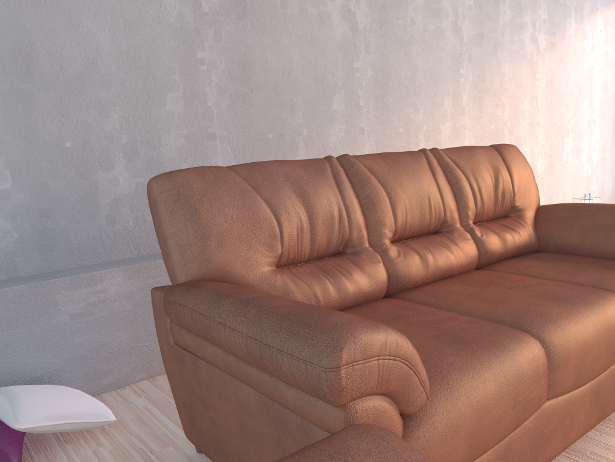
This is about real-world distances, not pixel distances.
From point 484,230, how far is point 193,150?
4.72ft

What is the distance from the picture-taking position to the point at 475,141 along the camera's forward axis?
410 cm

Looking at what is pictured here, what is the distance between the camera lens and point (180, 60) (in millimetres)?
2588

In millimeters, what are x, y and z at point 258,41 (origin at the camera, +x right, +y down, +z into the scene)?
(-261, -1000, 2843)

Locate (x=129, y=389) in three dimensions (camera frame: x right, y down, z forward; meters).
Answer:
(-0.78, 0.69, 2.35)

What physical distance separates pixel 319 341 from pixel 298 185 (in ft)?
3.01

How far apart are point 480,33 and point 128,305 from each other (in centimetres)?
321

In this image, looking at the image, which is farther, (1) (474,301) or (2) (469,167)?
(2) (469,167)

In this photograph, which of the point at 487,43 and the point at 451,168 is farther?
the point at 487,43

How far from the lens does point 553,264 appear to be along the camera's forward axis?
2.26m

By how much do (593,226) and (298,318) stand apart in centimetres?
189

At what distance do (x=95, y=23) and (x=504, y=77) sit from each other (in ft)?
10.4

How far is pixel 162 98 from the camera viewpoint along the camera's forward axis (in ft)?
8.37

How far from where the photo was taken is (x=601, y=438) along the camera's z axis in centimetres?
178

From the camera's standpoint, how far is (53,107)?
2260 mm

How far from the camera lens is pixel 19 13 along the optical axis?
7.06 feet

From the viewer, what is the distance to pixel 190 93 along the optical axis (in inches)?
104

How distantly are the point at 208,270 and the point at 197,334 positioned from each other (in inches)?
9.1

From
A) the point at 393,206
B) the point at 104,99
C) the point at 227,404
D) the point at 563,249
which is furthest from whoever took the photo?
the point at 563,249

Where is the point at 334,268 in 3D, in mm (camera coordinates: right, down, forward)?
(93, 130, 1856)

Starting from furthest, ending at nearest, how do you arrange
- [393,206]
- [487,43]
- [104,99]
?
1. [487,43]
2. [104,99]
3. [393,206]

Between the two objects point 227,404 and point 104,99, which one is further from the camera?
point 104,99

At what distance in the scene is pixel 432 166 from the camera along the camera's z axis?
2.33 m
